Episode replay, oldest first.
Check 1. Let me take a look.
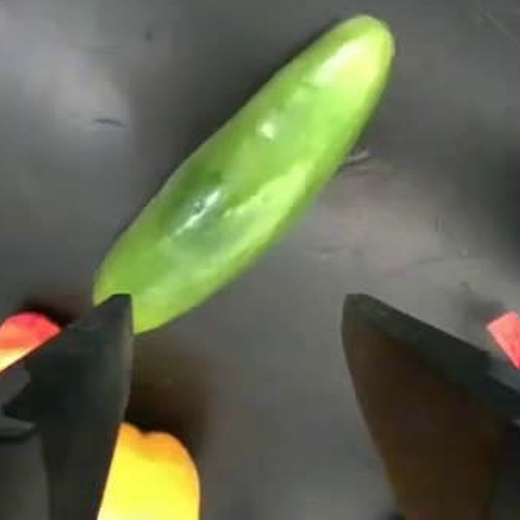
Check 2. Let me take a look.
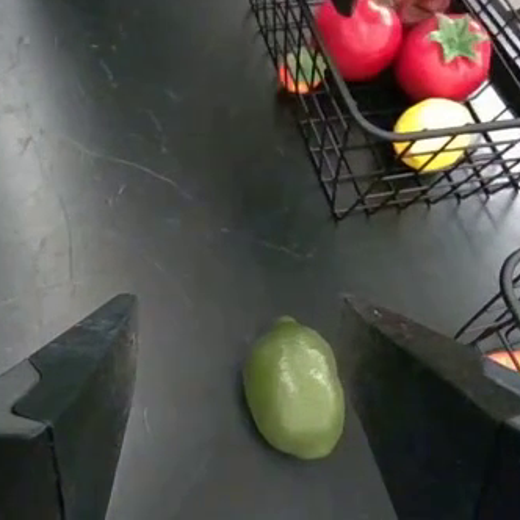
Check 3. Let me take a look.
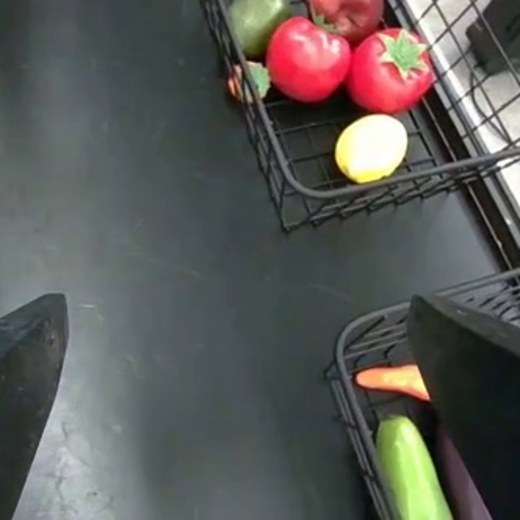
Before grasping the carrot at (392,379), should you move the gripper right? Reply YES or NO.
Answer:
YES
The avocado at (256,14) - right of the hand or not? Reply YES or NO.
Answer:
YES
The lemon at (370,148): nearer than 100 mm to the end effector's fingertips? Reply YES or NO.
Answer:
NO
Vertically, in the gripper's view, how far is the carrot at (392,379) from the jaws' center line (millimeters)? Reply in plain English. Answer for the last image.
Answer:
In the gripper frame, the vertical correction needed to align with the carrot at (392,379) is 167 mm down.
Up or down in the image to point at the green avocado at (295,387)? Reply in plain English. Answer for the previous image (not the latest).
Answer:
In image space, the end effector points at the green avocado at (295,387) after moving down.
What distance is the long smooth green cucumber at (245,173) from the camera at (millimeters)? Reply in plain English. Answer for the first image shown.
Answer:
The depth of the long smooth green cucumber at (245,173) is 187 mm.
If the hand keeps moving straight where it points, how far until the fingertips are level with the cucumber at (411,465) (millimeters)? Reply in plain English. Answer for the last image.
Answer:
Ignoring sideways offset, the cucumber at (411,465) is ahead of the fingertips along the tool axis by 154 mm.
